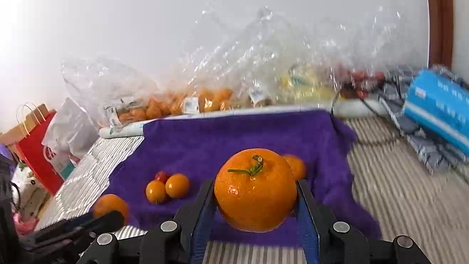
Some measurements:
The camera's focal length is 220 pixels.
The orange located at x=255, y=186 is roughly 4.0 cm across.
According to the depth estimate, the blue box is 23.3 cm from the camera.
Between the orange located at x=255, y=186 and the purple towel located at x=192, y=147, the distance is 30.3 cm.
